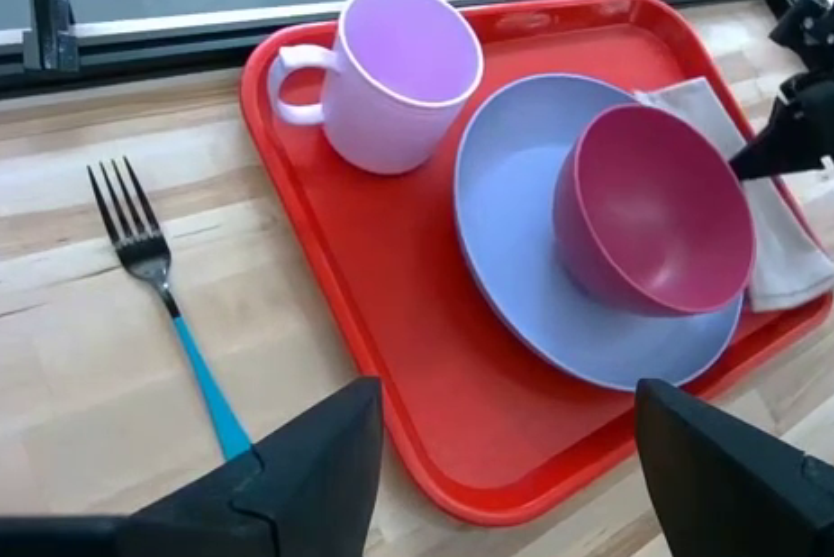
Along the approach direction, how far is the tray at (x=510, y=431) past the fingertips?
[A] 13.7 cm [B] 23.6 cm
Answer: B
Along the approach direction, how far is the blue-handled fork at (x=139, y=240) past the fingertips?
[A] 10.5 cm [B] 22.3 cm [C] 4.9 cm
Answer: B
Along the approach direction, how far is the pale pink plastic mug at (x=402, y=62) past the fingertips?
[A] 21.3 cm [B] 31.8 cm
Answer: B
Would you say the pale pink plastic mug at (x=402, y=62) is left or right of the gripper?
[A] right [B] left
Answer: B
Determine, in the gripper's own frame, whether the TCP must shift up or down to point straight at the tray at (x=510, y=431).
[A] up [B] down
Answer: B
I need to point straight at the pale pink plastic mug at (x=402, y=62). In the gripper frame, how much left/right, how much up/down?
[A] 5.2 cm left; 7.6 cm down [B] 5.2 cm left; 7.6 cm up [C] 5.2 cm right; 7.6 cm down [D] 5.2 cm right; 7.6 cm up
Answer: B
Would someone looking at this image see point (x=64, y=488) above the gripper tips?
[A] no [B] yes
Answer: A
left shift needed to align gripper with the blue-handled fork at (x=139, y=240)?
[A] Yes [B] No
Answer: A
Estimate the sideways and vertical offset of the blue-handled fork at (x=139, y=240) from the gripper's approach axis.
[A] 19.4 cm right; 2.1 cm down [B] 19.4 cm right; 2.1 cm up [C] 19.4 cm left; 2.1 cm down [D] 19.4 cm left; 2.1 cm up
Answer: C
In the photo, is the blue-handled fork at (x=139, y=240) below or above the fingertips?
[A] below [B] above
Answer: B
